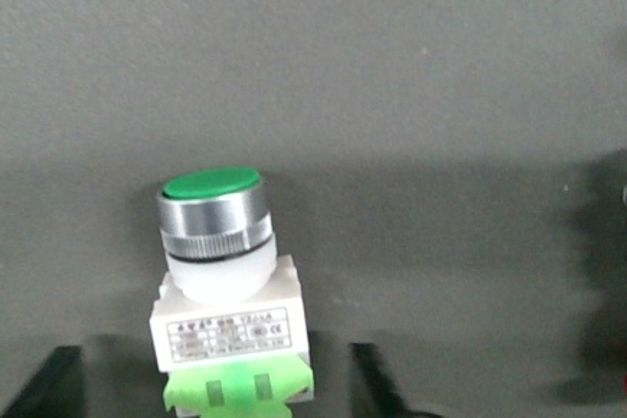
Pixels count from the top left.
Question: Looking at the image, how far left or right of the fingertips is the green button at (221, 303), in metres?
Answer: 0.003 right

Question: tell me up or down in the wrist image to point at the green button at (221, 303)
Answer: up

